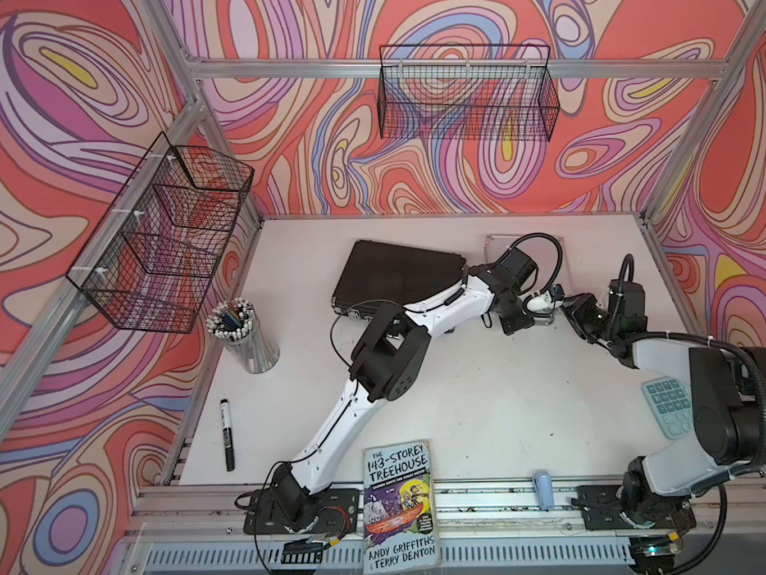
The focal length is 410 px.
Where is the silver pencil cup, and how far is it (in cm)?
(240, 330), 79.0 cm
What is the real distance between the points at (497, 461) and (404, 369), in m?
0.368
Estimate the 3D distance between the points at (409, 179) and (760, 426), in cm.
93.2
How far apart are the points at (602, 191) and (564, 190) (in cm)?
11.5
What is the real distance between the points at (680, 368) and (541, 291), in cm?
31.9
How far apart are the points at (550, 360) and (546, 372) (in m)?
0.028
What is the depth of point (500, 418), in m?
0.864
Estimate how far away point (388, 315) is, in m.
0.609
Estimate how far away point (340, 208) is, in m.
1.234
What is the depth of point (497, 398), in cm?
88.5
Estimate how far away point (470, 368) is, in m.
0.924
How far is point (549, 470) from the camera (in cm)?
78.9
